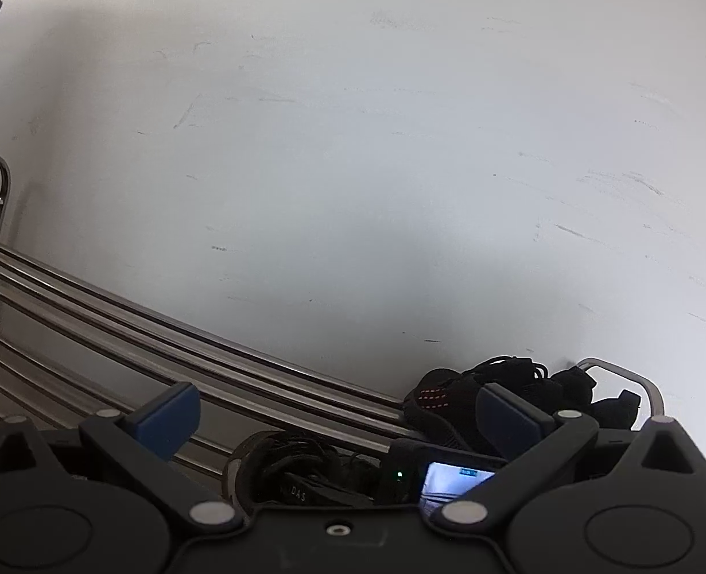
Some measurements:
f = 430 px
Query: Next: depth of the point at (465, 128) minus depth of the point at (55, 301). Round it. Say it as you would aloud.
Result: fifteen centimetres
Query: How far does the camera sit from the point at (5, 377)? Round it. Say it as you would aloud.
Result: fifty-four centimetres
Query: For this image, is the point at (500, 70) less than 20 centimetres away from the camera?
Result: no
Query: Estimate how far from the lens the point at (685, 112) is. Round it. Say it as you would aloud.
Result: fifty-eight centimetres
Query: Is the point at (550, 135) less than 40 centimetres from the camera?
Result: no
Query: The point at (55, 301) to the point at (550, 135), how far? Round it. Say it as you would aloud.
Result: seventy-two centimetres
Query: Find the distance between the point at (229, 216) and the camera. Round it. Say it as you would aloud.
Result: fifty-seven centimetres
